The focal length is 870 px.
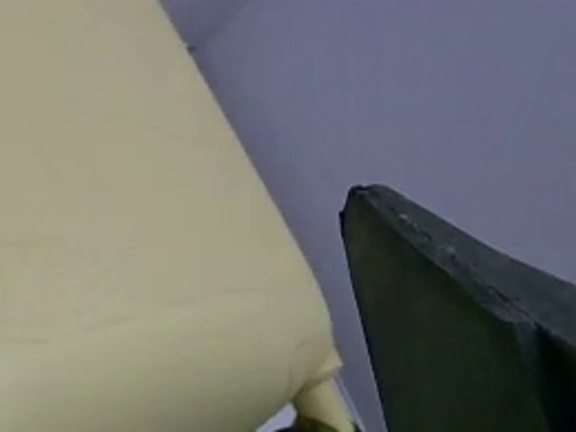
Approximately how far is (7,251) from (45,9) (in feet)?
0.530

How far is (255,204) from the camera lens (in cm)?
48.0

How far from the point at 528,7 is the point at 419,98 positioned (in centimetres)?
14.4

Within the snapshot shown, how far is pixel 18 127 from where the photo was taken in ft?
1.172

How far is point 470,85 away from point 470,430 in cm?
87.0

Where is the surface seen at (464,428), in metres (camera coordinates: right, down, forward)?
(0.019, 0.023, 0.105)

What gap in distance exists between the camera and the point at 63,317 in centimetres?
32.6

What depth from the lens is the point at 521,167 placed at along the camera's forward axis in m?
0.909

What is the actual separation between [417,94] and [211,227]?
58.4 centimetres

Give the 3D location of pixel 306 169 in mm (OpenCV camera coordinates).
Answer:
(20, -56, 1042)

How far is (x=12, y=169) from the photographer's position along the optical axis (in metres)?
0.340

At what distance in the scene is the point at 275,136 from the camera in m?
1.069

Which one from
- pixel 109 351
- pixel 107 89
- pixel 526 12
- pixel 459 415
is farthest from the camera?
pixel 526 12

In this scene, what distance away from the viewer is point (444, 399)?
0.110 m

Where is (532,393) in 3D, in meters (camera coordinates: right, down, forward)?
(0.022, 0.016, 0.087)

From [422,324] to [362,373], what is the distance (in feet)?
2.854

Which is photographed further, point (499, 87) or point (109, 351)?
point (499, 87)

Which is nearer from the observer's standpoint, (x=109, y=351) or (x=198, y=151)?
(x=109, y=351)

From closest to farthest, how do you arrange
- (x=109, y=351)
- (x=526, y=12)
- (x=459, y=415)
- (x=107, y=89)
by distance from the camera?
(x=459, y=415), (x=109, y=351), (x=107, y=89), (x=526, y=12)

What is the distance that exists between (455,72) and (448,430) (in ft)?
2.874

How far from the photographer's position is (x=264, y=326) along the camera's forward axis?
1.392ft

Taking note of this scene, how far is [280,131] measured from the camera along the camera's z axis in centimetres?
106.7

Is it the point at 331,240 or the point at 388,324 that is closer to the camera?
the point at 388,324
